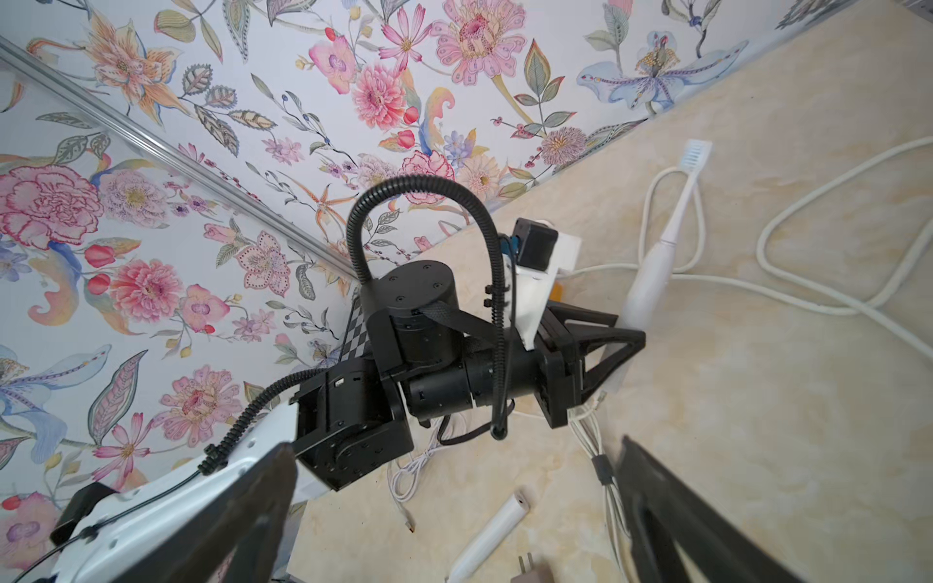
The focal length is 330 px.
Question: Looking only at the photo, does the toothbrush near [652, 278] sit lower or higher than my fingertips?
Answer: In the photo, the toothbrush near [652, 278] appears higher than the fingertips.

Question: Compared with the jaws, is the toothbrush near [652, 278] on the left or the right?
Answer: Should be right.

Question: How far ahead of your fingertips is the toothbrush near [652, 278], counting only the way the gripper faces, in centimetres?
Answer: 18.0 centimetres from the fingertips.

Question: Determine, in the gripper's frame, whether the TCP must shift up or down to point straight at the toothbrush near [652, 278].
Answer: Move the gripper down.

